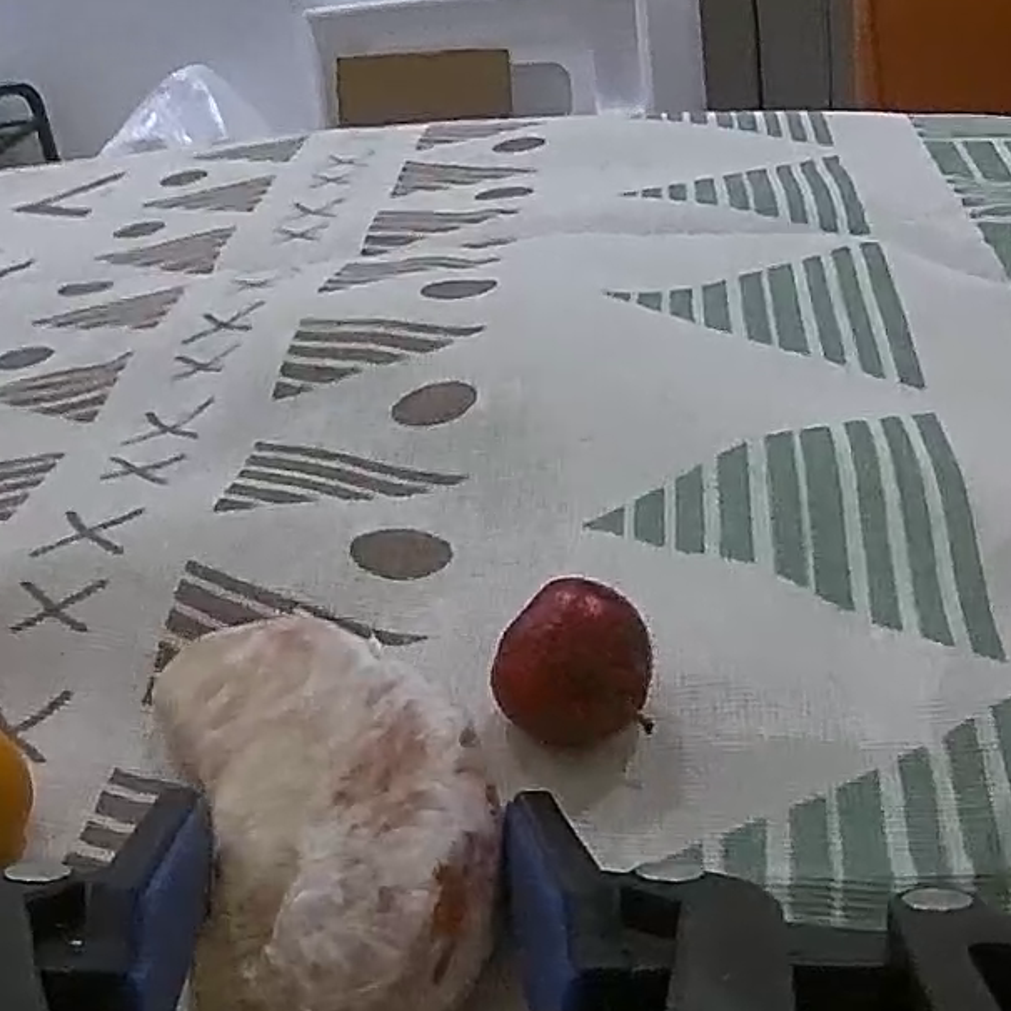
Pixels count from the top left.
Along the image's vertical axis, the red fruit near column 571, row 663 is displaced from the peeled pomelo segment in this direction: up.
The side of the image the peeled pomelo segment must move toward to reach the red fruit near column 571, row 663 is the right.
